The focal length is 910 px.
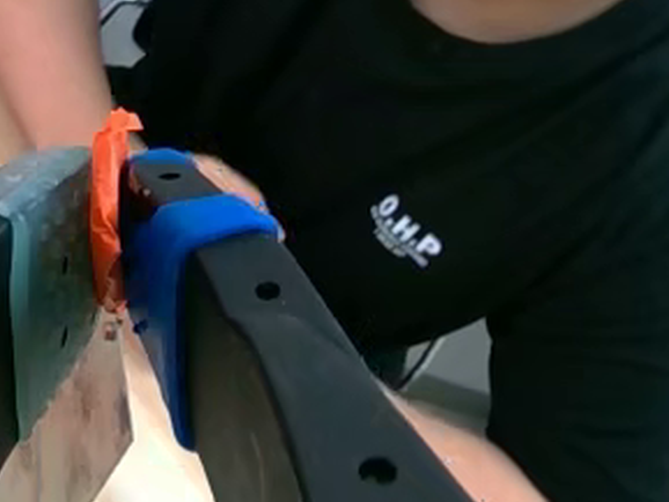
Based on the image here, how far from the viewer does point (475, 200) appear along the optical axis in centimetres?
60.9

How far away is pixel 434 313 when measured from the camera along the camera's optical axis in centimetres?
66.3

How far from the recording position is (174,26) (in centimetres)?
64.8

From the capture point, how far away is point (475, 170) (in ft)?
1.978

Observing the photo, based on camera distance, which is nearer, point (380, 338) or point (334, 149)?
point (334, 149)

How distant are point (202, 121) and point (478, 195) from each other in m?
0.205

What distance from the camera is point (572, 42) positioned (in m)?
0.570

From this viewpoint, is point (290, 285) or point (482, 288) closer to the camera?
point (290, 285)

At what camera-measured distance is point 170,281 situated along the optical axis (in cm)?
10.4

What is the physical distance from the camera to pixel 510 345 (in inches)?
25.61

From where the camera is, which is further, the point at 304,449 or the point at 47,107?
the point at 47,107

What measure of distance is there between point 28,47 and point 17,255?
497 millimetres

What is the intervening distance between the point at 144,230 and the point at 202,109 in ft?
1.827

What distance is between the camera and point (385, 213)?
0.627 meters

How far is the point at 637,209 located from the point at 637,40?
0.105m

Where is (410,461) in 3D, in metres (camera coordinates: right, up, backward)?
(0.005, -0.016, -0.071)

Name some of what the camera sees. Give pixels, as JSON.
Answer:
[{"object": "metal sheet", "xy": [52, 412]}]

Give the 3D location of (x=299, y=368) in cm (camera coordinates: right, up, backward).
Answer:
(-0.3, -1.0, -7.9)
